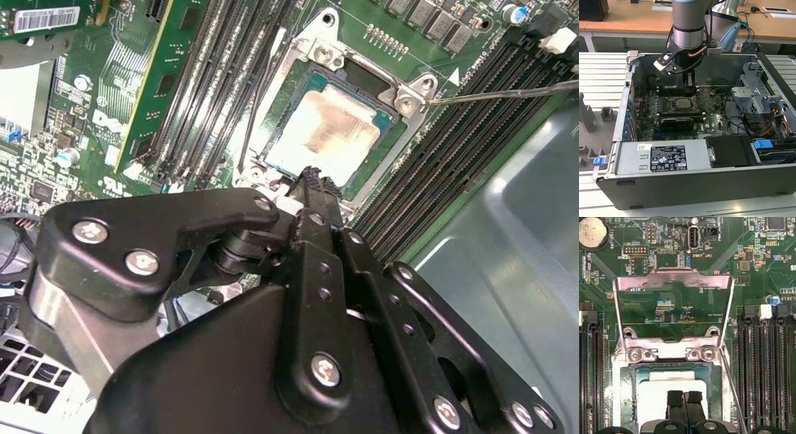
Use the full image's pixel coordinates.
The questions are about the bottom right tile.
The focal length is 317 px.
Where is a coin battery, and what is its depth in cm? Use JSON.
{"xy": [590, 231], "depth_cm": 20.2}
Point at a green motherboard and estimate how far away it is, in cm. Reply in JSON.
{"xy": [652, 238], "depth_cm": 20.9}
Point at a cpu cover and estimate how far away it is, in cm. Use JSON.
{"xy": [674, 277], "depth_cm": 19.5}
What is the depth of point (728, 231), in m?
0.211
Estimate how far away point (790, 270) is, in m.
0.211
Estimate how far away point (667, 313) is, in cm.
20.6
